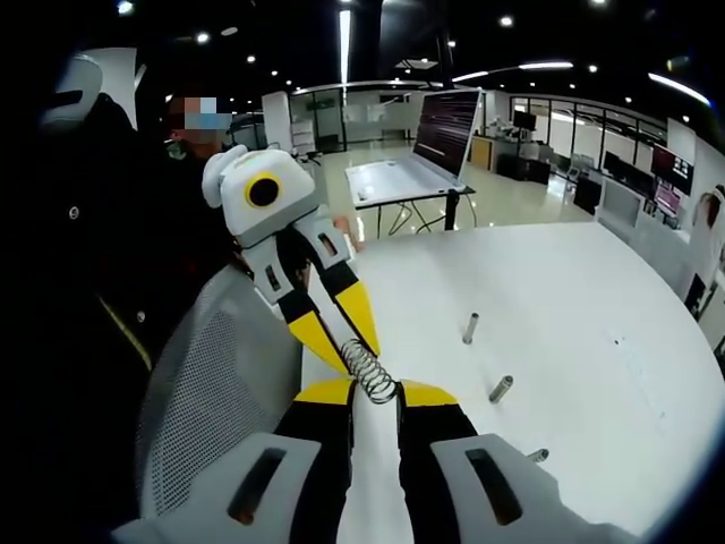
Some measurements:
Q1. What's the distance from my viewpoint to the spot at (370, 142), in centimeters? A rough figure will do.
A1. The distance between the lens and the spot at (370, 142) is 539 centimeters.

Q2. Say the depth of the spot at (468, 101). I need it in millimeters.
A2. The spot at (468, 101) is at a depth of 399 millimeters.

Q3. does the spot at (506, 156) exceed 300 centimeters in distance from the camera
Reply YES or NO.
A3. YES

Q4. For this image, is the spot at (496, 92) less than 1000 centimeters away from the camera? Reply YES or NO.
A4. YES

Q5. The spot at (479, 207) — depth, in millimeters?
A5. Measured from the camera, the spot at (479, 207) is 2755 millimeters away.

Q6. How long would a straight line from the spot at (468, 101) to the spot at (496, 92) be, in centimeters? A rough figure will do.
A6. As the crow flies, the spot at (468, 101) to the spot at (496, 92) is 668 centimeters.

